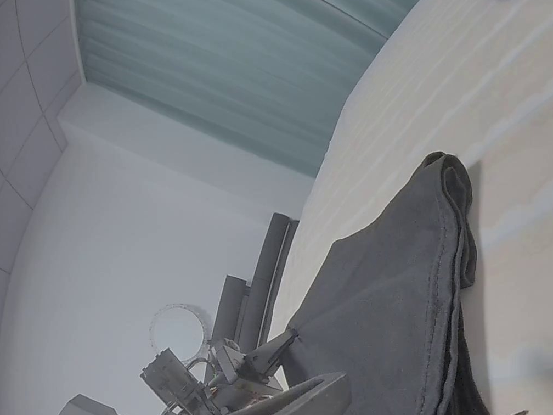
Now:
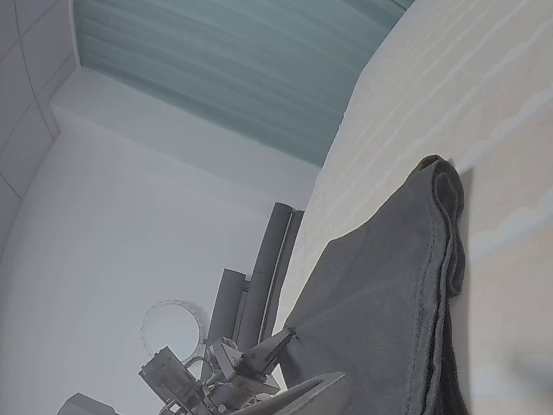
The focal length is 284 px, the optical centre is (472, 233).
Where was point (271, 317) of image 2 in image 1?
[268, 322]
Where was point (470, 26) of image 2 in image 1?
[390, 122]
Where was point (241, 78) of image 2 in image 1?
[238, 98]
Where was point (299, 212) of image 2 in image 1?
[295, 222]
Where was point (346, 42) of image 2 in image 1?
[334, 67]
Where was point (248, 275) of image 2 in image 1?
[248, 281]
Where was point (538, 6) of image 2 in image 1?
[410, 135]
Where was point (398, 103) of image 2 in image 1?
[350, 170]
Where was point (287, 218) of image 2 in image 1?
[285, 227]
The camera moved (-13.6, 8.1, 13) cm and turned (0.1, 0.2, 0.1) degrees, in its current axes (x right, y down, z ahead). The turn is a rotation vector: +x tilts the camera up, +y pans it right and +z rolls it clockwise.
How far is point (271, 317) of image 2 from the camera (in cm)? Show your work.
Match in image 1: (268, 322)
Lens distortion: too large to triangulate
Estimated depth ≈ 175.4 cm
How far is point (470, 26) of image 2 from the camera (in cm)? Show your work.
Match in image 1: (390, 122)
Lens distortion: too large to triangulate
Estimated depth ≈ 31.3 cm
